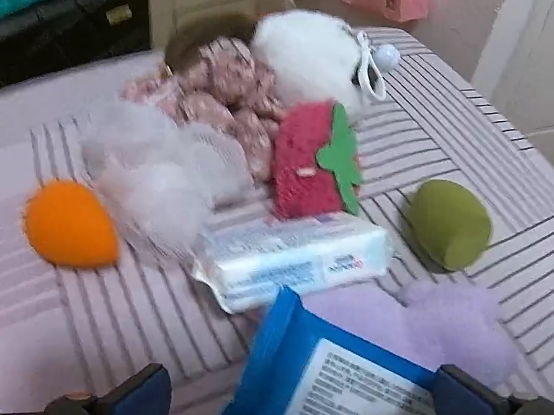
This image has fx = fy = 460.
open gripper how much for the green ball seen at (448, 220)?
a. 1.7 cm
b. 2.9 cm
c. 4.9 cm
c.
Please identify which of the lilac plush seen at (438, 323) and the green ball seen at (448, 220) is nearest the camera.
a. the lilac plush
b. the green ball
a.
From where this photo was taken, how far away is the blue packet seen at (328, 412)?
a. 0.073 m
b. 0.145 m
b.
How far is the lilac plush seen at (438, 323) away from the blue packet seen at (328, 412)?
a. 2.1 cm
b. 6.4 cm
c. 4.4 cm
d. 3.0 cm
b.
